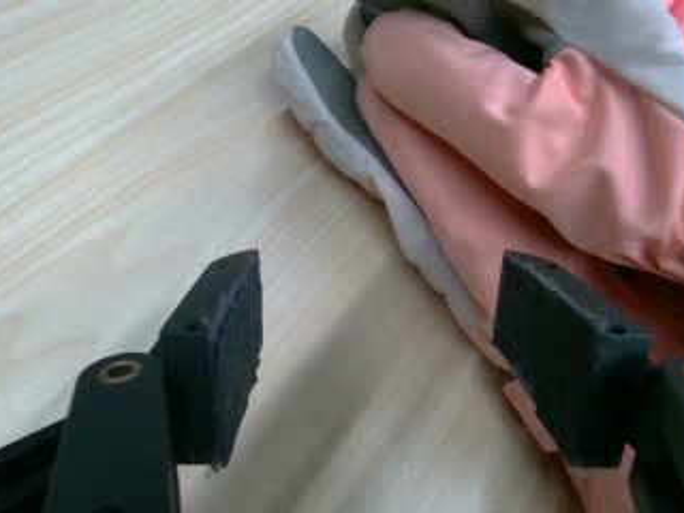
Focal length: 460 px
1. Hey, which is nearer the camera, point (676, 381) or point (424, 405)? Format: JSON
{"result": "point (676, 381)"}
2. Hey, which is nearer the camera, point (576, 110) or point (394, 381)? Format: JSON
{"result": "point (576, 110)"}
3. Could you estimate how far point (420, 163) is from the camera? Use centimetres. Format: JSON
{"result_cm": 14.9}
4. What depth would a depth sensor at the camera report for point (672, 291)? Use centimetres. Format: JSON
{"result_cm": 13.1}
